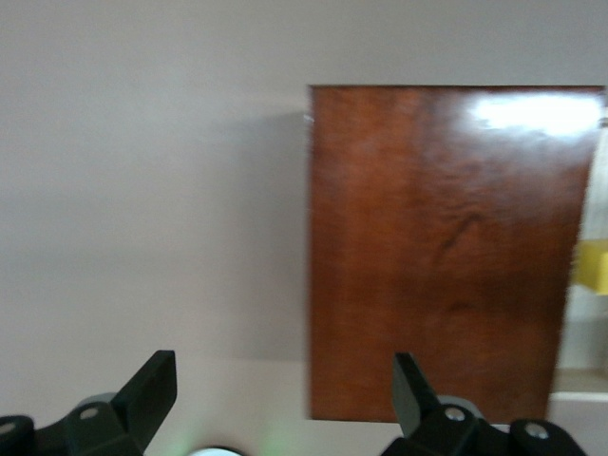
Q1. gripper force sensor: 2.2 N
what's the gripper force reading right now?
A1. 2.2 N

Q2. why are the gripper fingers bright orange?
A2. they aren't orange, the gripper fingers are black.

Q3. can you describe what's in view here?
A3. a big reddish-brown wooden panel takes up much of the right side, in front of a plain pale surface. a yellow blocky object peeks in at the right edge, and two black gripper fingers reach in from the bottom. there's also part of a round, pale thing at the bottom edge.

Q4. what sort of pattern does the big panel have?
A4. dark, streaky wood grain

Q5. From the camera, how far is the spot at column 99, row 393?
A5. about 0.656 metres

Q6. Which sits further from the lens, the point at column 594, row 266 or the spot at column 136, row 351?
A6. the spot at column 136, row 351

